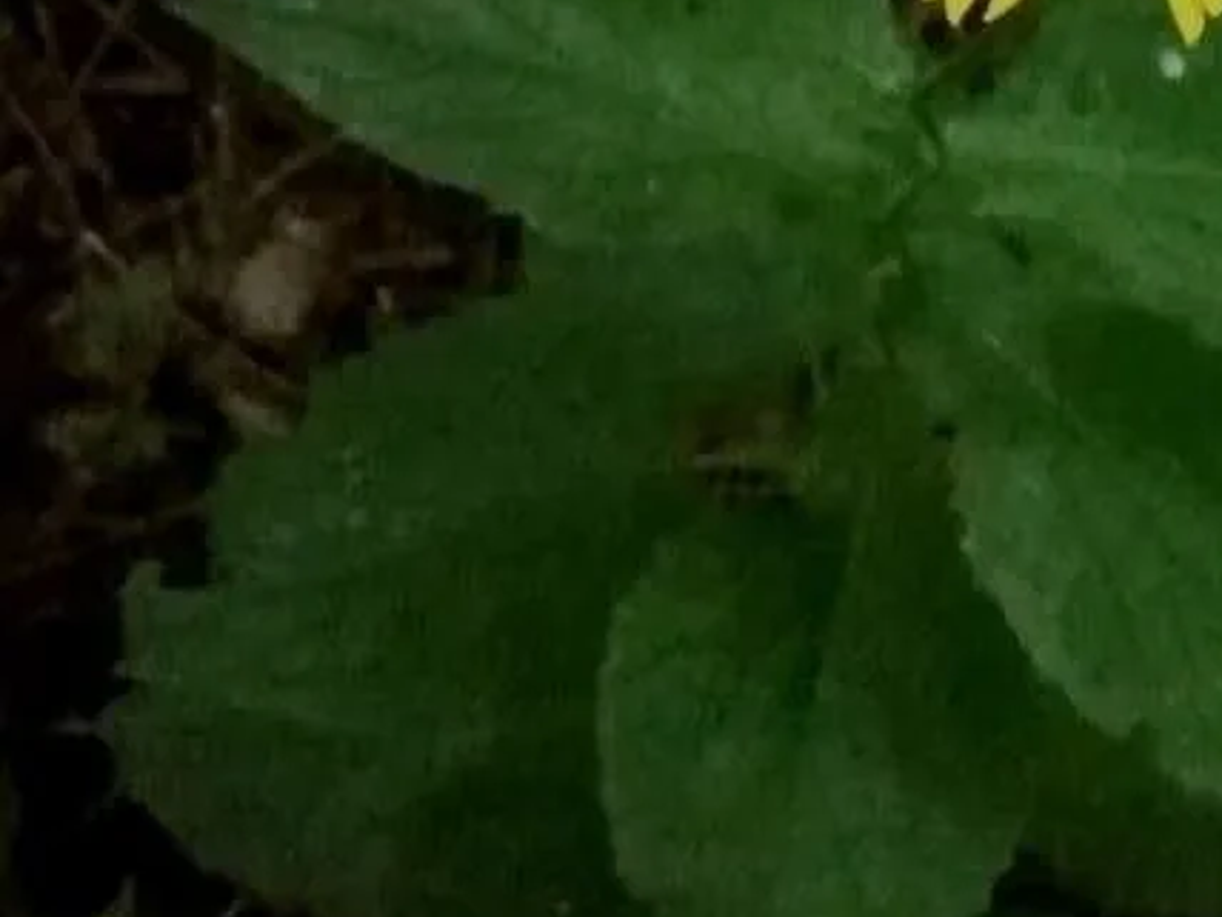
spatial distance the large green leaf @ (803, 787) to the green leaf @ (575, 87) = 0.058 meters
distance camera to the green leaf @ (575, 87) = 0.350 meters
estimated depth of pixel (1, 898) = 0.456 meters
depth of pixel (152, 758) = 0.432 meters
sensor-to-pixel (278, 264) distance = 0.479 meters
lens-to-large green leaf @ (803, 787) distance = 0.361 meters
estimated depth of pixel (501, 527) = 0.377 meters
